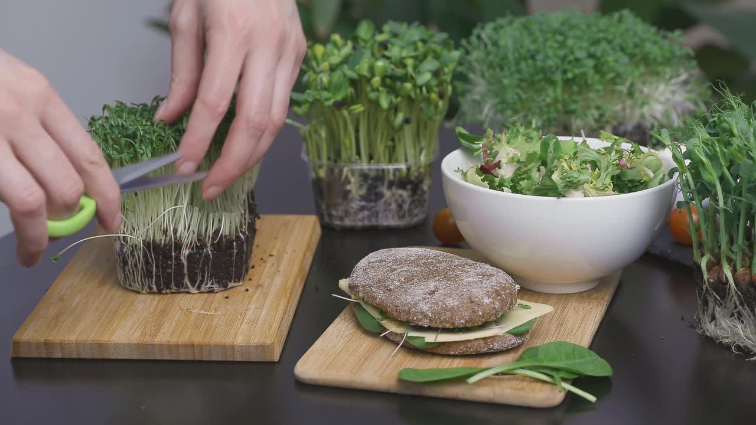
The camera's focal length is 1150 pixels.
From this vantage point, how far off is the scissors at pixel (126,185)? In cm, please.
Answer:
Approximately 85.5 cm
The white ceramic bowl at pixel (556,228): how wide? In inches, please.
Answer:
Approximately 5.9 in
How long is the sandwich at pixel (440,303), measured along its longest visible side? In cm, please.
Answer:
Approximately 15.0 cm
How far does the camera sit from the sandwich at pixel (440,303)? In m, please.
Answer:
Approximately 0.791 m
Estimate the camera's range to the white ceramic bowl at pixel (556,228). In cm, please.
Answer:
Approximately 84.5 cm
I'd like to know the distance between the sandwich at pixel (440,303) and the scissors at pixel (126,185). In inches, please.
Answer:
Approximately 9.9 in
